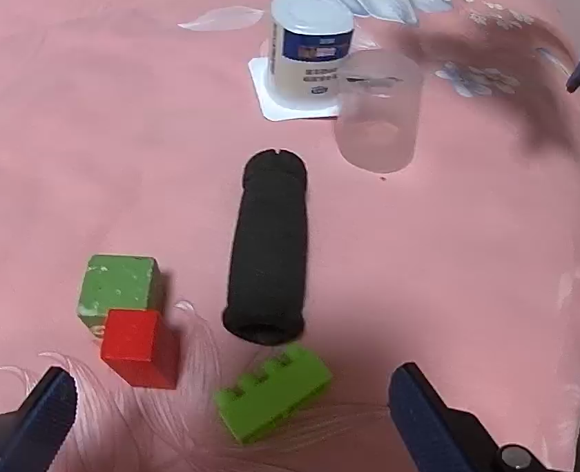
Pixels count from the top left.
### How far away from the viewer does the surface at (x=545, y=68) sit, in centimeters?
Approximately 33.2 cm.

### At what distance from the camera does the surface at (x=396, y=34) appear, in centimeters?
About 31.8 cm.

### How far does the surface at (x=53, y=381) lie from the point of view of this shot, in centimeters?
About 9.3 cm.

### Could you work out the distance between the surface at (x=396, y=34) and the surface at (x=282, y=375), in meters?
Best guess: 0.291 m.

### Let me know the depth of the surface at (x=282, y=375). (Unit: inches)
The surface at (x=282, y=375) sits about 6.0 in away.

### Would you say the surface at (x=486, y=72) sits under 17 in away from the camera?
yes

